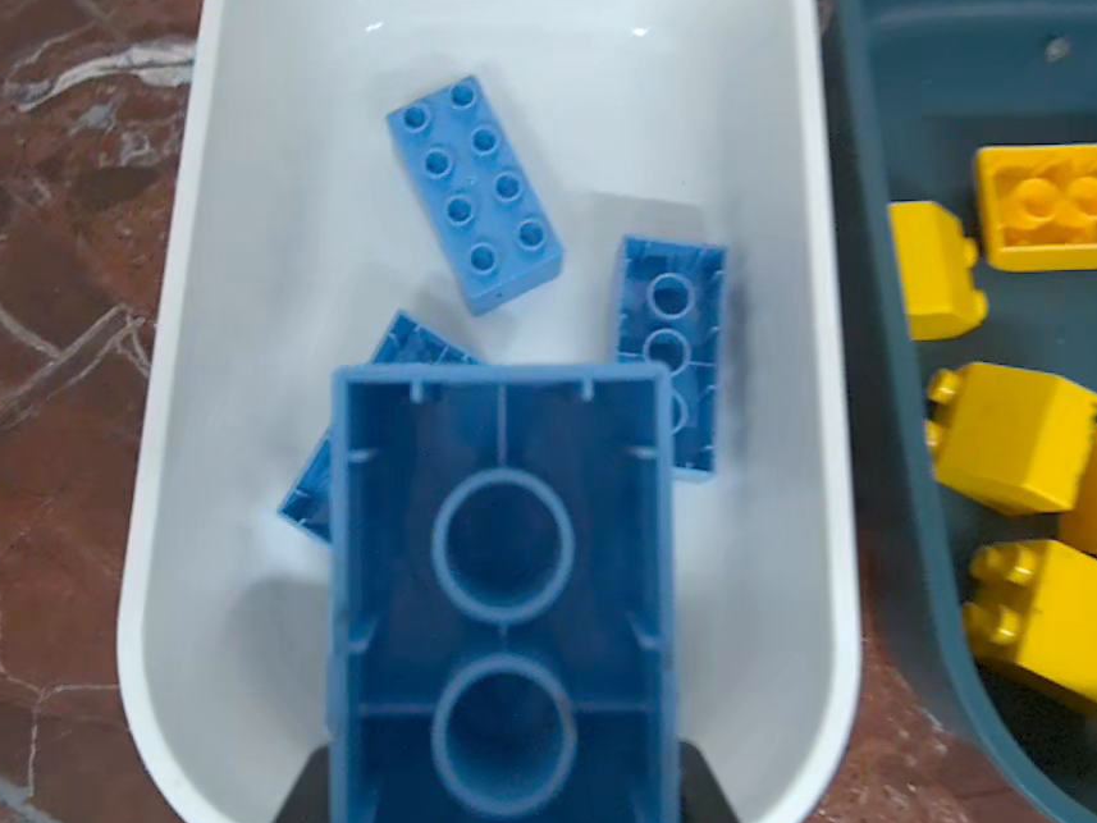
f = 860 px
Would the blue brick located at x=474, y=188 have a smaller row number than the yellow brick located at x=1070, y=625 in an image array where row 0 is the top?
yes

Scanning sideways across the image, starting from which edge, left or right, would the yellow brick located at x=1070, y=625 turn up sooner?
right

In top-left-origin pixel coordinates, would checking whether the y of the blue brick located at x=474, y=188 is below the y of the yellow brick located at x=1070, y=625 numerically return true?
yes

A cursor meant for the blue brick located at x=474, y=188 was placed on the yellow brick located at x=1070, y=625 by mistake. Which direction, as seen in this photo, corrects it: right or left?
left

